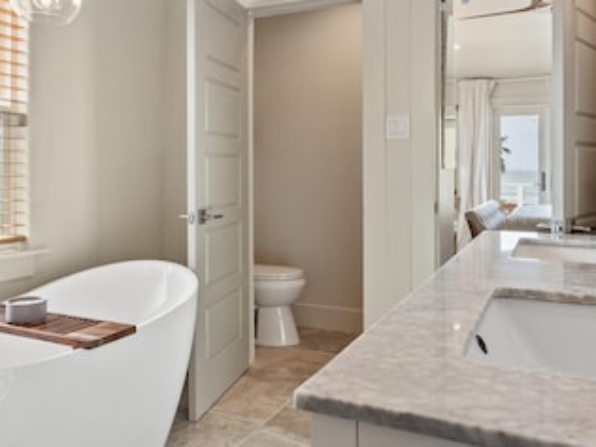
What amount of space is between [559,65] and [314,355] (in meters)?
2.18

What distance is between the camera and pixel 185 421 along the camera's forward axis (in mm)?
2589

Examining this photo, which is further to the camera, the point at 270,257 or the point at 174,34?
the point at 270,257

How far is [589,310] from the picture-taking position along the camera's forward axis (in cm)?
102

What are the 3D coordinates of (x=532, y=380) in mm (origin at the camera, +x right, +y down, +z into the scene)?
(258, 170, 646)

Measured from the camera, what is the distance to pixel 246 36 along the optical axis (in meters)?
3.02

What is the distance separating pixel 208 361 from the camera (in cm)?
270

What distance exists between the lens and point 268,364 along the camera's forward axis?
130 inches

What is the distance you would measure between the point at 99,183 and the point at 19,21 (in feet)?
2.80

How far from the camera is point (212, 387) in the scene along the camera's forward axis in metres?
2.74

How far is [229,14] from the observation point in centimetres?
279

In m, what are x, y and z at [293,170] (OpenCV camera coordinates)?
(-0.04, -0.40, 4.08)

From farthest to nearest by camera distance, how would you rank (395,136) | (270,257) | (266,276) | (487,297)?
(270,257) → (266,276) → (395,136) → (487,297)

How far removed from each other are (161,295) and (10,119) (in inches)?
40.2

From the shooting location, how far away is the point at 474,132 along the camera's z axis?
26.1 ft

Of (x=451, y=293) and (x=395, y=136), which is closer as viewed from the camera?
(x=451, y=293)

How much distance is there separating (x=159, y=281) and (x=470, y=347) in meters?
1.96

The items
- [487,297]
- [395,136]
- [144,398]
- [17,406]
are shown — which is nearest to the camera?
[487,297]

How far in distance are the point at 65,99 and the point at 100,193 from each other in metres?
0.51

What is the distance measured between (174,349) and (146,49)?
1844 mm

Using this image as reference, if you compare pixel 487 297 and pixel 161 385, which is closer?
pixel 487 297

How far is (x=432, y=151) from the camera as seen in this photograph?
2.68 metres

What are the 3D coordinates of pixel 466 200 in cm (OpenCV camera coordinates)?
(239, -35, 806)
